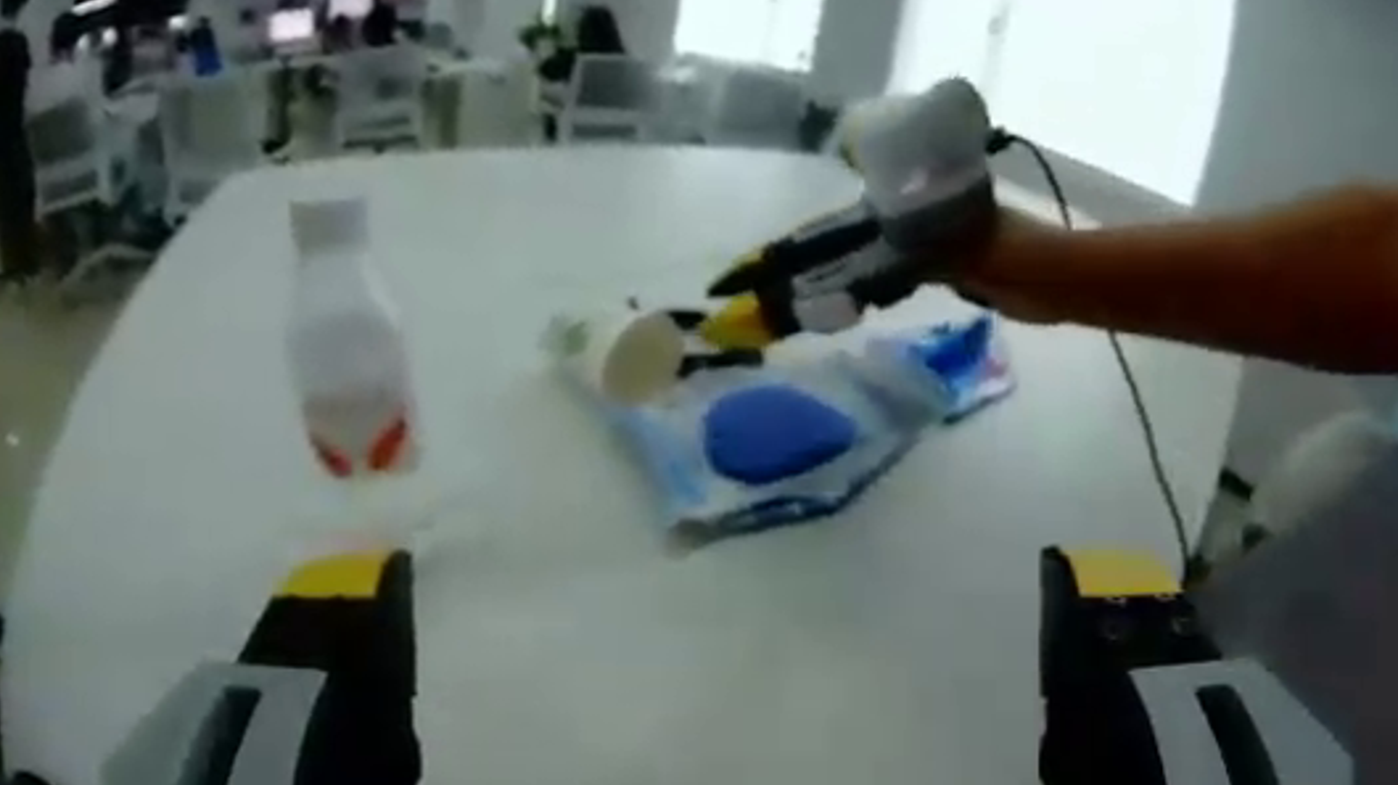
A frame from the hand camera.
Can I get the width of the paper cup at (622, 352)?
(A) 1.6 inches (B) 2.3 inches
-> (B)
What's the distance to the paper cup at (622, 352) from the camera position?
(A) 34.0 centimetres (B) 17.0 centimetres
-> (A)
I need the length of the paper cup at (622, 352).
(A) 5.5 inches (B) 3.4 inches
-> (B)
